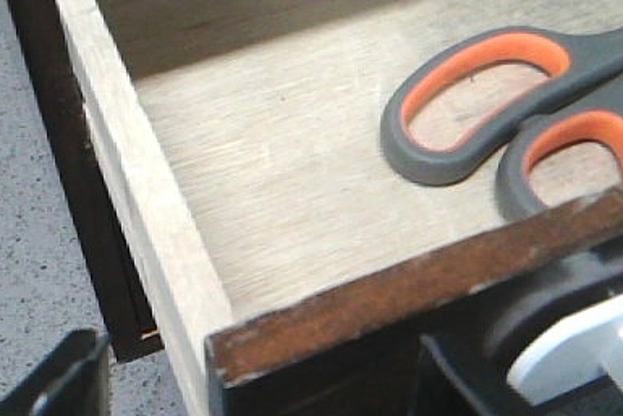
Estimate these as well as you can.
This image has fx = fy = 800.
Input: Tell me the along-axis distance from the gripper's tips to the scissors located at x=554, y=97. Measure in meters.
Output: Close to 0.140 m.
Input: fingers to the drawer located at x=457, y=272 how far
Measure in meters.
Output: 0.033 m in a straight line.
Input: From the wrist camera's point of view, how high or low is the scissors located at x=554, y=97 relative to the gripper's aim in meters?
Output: 0.004 m up.
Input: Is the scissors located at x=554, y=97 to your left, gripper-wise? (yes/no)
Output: no
